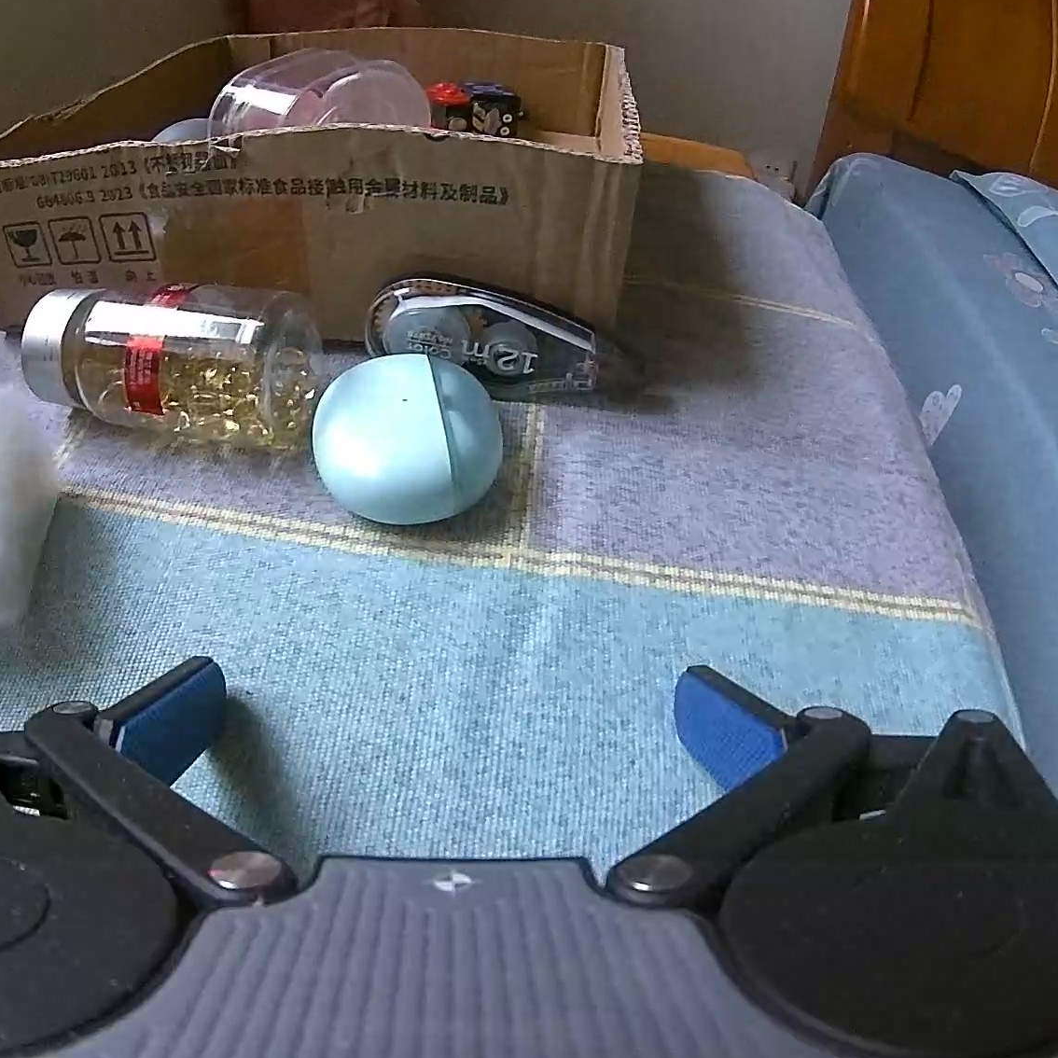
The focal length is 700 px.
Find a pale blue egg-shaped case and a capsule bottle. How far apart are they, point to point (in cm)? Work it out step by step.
Pale blue egg-shaped case: pixel (405, 437), depth ≈ 17.5 cm
Capsule bottle: pixel (174, 368), depth ≈ 17.6 cm
Difference in the image plane ≈ 6.7 cm
Depth difference = 17.6 − 17.5 = 0.1 cm
Total distance = √(difference in the image plane² + depth difference²) = √(6.7² + 0.1²) = 6.7 cm
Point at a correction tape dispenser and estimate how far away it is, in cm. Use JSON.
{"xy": [501, 341], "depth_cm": 20.3}
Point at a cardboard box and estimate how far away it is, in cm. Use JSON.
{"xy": [309, 229], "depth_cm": 19.7}
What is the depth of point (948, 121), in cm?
74.6
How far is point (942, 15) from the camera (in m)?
0.640
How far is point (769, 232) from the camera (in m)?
0.324
